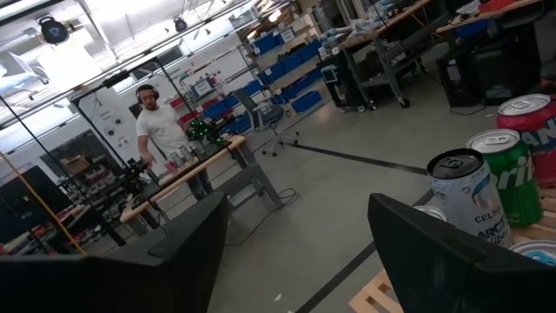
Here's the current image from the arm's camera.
Tell the distance of the fingers tips to the red can at pixel column 527, row 112. Use meters.

0.415

Which way must you shift to be aligned with the green can at pixel column 499, row 143: left or right?

right

